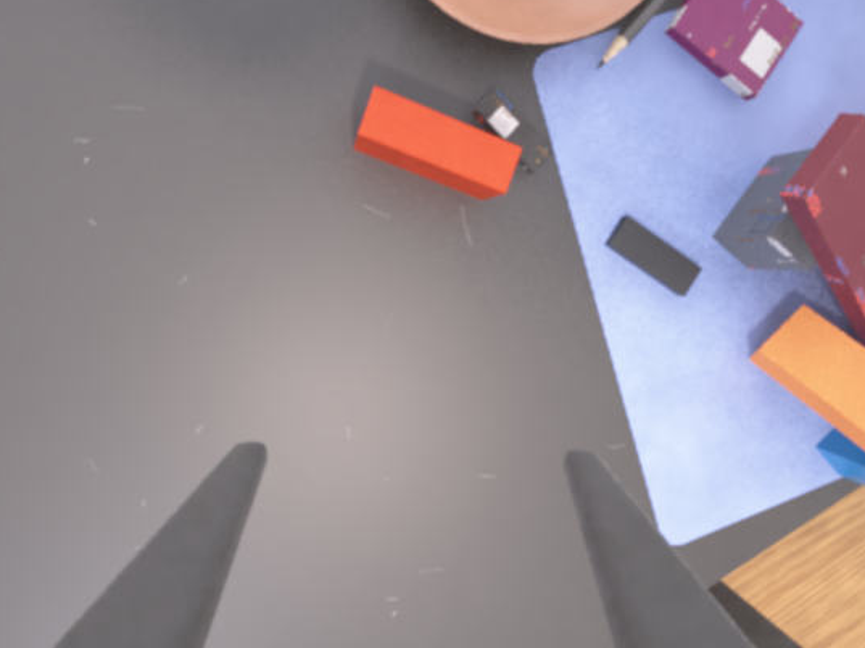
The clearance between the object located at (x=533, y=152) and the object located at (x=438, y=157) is 1 cm.
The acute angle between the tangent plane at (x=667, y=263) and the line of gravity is 90 deg.
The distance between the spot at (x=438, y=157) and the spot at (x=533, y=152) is 8 cm.
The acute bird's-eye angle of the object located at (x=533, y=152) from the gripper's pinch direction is 42 deg.
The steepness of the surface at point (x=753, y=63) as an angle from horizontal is 0 deg.
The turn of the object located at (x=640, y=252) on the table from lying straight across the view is 32 deg.
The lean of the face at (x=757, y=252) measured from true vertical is 0 deg.
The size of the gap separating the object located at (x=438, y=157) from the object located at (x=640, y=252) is 9 cm.
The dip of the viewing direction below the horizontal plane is 77 deg.
